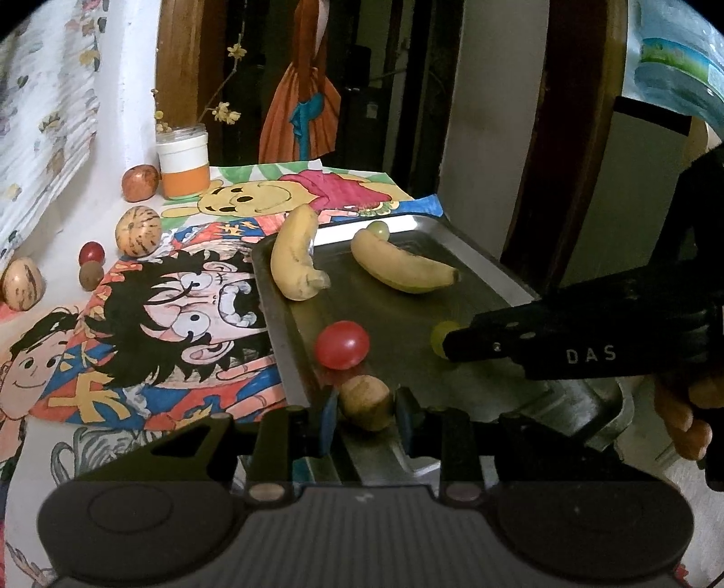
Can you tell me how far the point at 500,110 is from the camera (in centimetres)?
104.4

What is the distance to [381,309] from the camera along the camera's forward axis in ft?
0.825

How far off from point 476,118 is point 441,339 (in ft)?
4.572

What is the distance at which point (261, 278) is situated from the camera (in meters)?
0.259

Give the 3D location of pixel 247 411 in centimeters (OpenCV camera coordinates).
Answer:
(-6.4, 5.3, 16.9)

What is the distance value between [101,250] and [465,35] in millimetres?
1693

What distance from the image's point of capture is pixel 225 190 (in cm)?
47.0

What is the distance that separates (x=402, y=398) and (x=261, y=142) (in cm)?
87.3

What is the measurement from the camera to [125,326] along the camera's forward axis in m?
0.205

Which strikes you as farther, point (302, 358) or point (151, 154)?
point (151, 154)

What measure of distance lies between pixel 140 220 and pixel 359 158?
5.752 ft

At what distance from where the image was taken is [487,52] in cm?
101.9

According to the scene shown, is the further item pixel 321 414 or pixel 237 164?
pixel 237 164

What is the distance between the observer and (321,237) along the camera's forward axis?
1.086 ft

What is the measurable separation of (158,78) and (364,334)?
560 millimetres

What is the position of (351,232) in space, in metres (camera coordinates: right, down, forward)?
(-0.014, -0.085, 0.342)

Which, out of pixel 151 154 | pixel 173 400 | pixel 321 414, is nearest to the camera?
pixel 321 414

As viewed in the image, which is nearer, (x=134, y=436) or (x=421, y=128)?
(x=134, y=436)

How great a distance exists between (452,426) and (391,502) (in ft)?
0.146

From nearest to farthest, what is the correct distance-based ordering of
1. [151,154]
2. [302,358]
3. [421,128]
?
1. [302,358]
2. [151,154]
3. [421,128]

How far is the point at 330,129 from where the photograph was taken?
1.190 metres

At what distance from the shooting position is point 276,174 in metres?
0.516

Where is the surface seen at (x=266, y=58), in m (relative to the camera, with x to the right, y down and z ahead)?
(-0.252, -0.655, 0.647)
